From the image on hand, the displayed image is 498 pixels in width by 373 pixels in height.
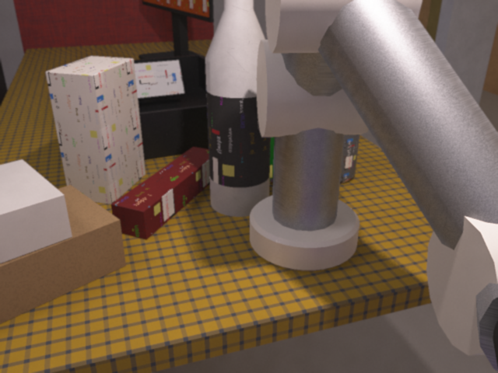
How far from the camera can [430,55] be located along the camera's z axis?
1.034 ft

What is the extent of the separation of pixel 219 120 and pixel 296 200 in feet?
0.442

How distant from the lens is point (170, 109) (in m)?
0.729

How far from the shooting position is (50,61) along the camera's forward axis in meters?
1.407

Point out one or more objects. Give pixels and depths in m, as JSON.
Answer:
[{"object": "monitor", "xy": [180, 22], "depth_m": 1.342}]

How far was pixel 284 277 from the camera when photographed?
477 mm

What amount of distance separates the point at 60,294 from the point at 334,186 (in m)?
0.287

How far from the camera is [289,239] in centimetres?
47.6

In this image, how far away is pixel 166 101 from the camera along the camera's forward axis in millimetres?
1023

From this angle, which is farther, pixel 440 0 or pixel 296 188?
pixel 440 0

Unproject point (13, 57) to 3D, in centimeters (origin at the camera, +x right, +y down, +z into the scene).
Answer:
(-183.5, -101.0, 369.9)

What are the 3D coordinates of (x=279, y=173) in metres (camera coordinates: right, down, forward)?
(0.031, -0.013, 0.481)

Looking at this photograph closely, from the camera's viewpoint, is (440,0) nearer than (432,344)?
No

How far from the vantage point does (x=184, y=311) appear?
1.415ft

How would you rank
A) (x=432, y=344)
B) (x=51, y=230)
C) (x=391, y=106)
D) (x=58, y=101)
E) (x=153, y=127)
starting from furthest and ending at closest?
(x=432, y=344) → (x=153, y=127) → (x=58, y=101) → (x=51, y=230) → (x=391, y=106)

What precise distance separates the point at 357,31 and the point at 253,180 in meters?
0.273

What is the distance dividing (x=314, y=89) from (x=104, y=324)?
10.83 inches

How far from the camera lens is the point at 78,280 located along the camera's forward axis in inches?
18.04
